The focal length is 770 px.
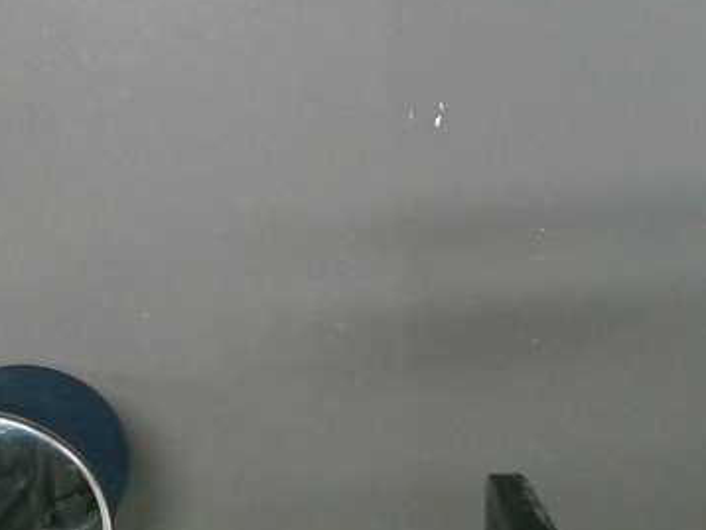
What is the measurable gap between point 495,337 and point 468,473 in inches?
4.63

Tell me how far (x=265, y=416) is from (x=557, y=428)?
9.03 inches

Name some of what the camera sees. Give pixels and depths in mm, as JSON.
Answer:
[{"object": "dark blue pot", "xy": [71, 416], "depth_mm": 540}]

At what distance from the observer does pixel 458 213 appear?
556 mm

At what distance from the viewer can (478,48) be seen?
521mm

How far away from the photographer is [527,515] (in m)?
0.132

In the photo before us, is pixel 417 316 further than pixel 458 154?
Yes

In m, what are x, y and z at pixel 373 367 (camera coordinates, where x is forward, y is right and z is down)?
(0.589, 0.015, 0.078)

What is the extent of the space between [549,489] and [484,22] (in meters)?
0.370

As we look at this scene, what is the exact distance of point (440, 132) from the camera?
1.763 ft

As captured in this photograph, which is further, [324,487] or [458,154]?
[324,487]

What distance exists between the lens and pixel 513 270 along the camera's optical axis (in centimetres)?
57.2

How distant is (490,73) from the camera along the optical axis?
0.526 meters

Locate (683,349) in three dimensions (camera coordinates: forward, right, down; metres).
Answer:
(0.600, 0.253, 0.065)

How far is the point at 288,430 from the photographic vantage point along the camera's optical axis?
60.0 cm

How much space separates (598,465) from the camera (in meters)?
0.627

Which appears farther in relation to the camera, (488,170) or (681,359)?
(681,359)

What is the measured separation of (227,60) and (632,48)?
0.909 ft
